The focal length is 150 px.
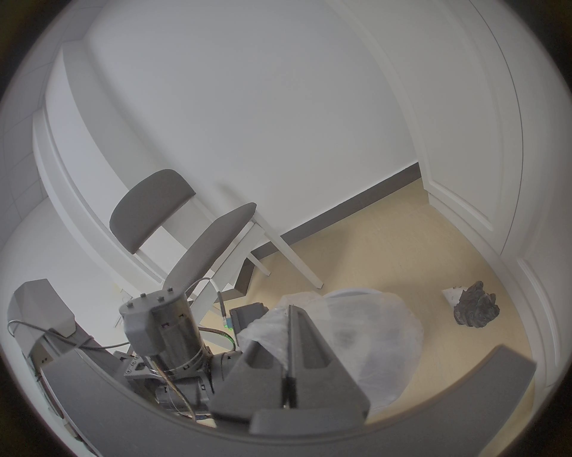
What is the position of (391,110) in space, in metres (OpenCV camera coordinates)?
(0.467, -0.523, 0.486)

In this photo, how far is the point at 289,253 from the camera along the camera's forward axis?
50.6cm

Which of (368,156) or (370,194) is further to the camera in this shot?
(370,194)

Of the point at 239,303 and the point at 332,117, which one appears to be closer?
the point at 332,117

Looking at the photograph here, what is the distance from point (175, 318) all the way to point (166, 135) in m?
0.963

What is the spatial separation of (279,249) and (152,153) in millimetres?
944

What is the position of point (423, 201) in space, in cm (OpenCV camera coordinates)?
(61.8, -12.4, 54.3)

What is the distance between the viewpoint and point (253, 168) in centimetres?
71.4

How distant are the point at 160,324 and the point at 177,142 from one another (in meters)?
0.913

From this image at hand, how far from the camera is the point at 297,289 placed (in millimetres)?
672

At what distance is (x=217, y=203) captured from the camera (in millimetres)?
845

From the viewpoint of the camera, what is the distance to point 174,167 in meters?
0.725

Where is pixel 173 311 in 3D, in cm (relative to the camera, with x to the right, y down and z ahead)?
(-8.0, 5.9, 8.6)

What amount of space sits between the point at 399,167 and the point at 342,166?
30.3 centimetres

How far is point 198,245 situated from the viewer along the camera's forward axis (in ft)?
1.552

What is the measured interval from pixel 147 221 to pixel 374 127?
1039mm

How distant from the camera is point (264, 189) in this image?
0.778m

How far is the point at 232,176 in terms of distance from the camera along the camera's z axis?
0.746 metres

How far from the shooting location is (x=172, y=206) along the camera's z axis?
0.554m

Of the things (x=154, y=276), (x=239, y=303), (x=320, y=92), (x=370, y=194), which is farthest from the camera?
(x=154, y=276)

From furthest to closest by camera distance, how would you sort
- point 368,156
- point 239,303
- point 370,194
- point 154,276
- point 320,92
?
point 154,276
point 239,303
point 370,194
point 368,156
point 320,92

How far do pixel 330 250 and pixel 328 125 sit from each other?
57.2 cm

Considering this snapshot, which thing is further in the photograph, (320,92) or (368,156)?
(368,156)
